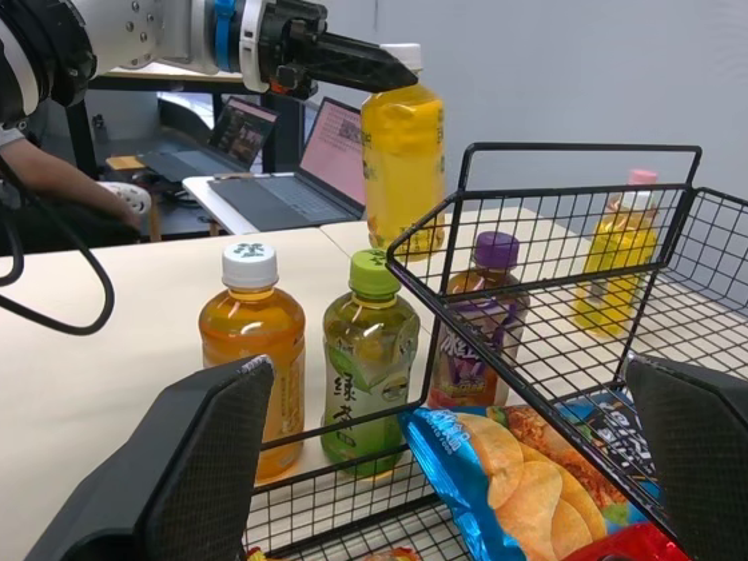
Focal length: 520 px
> Planning a pinch grasp: is the white cap at (247,261) narrower than the 4.1 centimetres finger gap? Return a boolean.
true
> Please tell me whether the green-capped bottle at (370,323) or the purple-capped bottle at (465,381) is farther from the camera.
purple-capped bottle
> What is the depth value of the laptop at (325,193) in centimetres?
123.0
> Please report the distance between the lens and the white cap at (247,261). (in centimetres)
27.6
